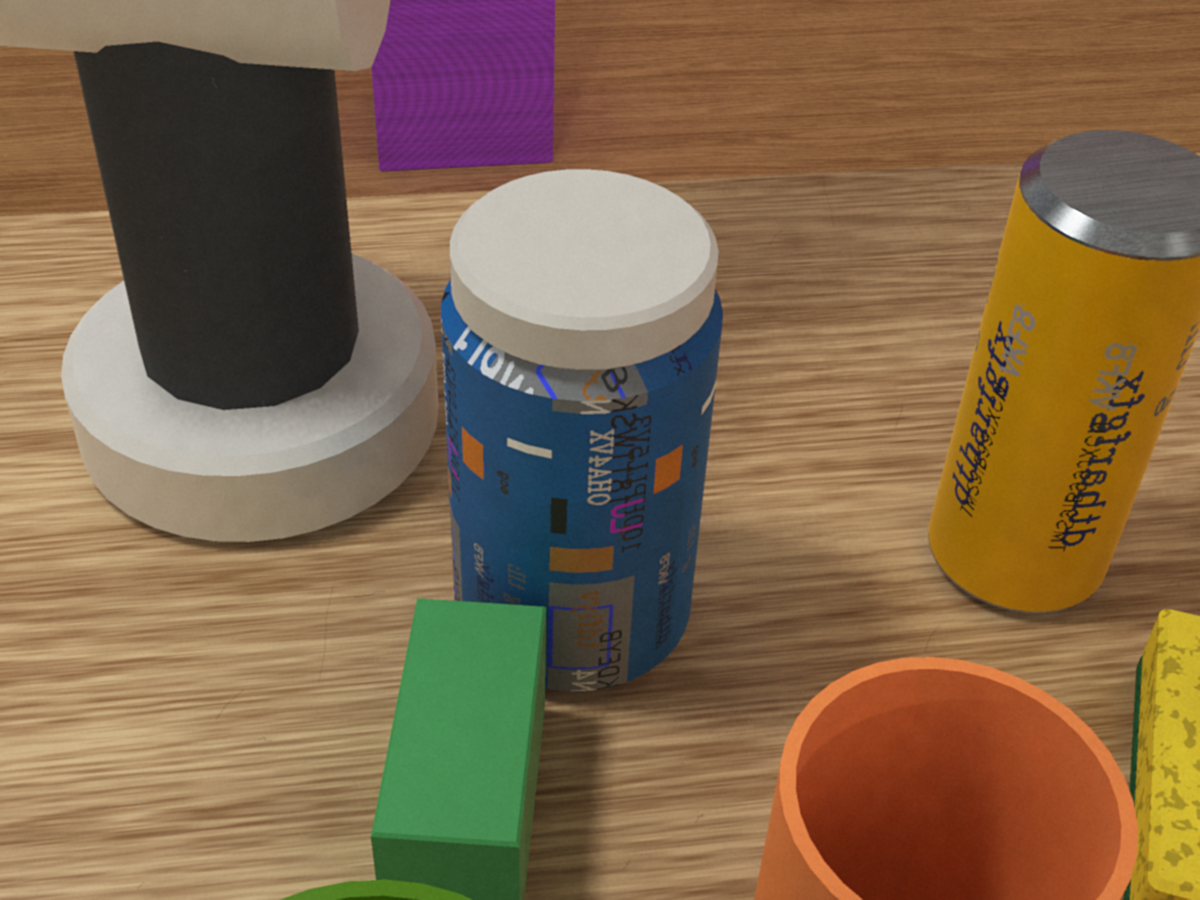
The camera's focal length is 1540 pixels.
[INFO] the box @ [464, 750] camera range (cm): 35.6
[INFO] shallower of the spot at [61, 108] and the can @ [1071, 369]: can @ [1071, 369]
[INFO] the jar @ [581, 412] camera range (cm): 34.7
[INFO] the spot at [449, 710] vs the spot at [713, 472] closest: spot at [449, 710]
